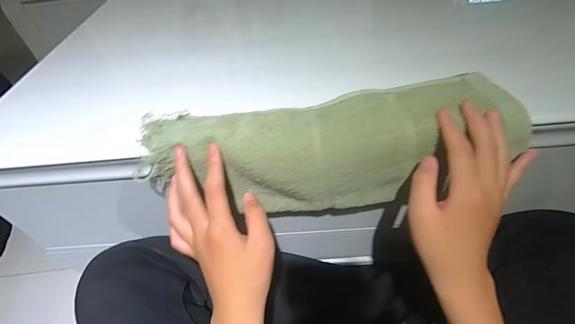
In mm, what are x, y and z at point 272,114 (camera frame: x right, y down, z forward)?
(-16, -51, 324)

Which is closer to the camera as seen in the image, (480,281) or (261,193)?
(480,281)

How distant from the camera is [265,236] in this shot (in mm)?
296

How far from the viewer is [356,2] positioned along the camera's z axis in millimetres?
1153

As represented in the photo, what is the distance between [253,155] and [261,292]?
13.3cm

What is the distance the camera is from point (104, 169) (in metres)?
0.503

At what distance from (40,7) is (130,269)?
0.922 m

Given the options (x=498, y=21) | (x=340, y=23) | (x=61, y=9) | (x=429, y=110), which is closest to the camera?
(x=429, y=110)

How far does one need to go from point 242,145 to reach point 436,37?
1272mm

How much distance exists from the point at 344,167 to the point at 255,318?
17.1 centimetres

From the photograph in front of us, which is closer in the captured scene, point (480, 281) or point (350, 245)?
point (480, 281)

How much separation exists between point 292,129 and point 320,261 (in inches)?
10.48

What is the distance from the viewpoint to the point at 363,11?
1166mm

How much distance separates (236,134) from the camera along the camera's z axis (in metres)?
0.308

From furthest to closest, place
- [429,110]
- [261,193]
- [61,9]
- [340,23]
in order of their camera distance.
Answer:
[340,23] → [61,9] → [261,193] → [429,110]

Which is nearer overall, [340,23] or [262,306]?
[262,306]

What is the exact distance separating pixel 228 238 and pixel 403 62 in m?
1.250

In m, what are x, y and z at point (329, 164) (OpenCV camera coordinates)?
(0.043, 0.002, 0.311)

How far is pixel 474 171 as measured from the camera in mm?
270

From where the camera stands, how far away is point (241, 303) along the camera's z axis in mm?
283

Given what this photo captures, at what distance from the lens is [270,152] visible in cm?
30.6

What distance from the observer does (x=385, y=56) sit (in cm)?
127.9

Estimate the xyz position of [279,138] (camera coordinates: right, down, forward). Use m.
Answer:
(-0.008, -0.023, 0.304)
